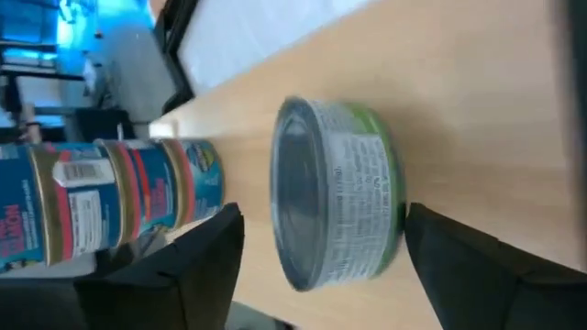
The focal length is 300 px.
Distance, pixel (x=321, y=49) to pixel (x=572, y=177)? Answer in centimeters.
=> About 13.1cm.
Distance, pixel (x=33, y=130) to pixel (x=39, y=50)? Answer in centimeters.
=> About 115.9cm.
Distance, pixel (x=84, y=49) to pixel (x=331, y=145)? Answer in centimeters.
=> About 497.0cm.
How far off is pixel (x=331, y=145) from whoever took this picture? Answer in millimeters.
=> 110mm from the camera.
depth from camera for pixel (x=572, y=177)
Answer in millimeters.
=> Close to 100mm.
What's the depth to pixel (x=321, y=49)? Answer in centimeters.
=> The depth is 17.5cm.
